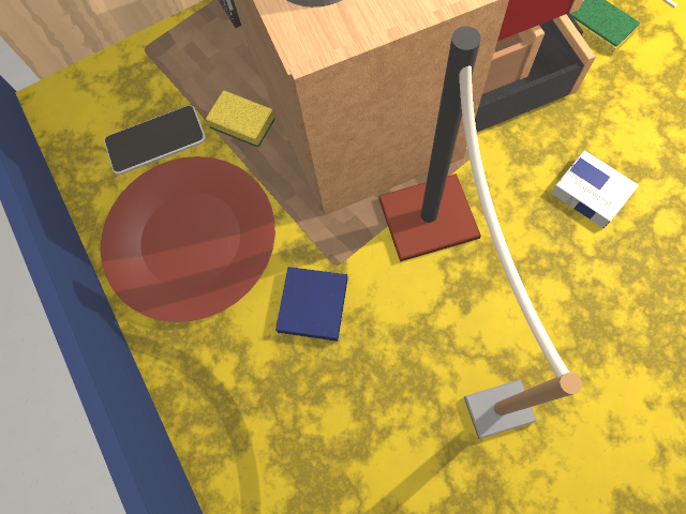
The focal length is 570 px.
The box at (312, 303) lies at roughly 80 centimetres from the camera.
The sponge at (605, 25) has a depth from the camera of 91 centimetres.
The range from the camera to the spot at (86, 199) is 90 centimetres.
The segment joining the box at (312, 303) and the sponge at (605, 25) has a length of 65 centimetres.
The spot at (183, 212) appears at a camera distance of 88 centimetres.
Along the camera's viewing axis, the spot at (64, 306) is 67 centimetres out.
